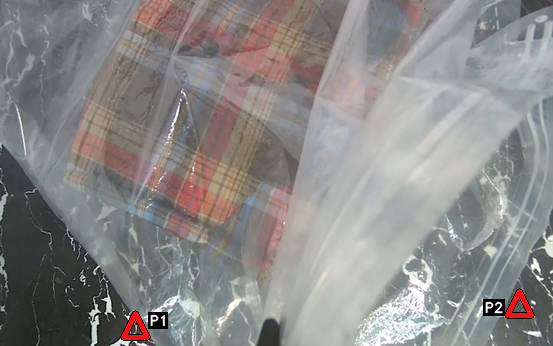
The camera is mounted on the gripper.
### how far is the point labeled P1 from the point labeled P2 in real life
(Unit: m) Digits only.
0.356

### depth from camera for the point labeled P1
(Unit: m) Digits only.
0.290

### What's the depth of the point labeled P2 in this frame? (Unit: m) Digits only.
0.262

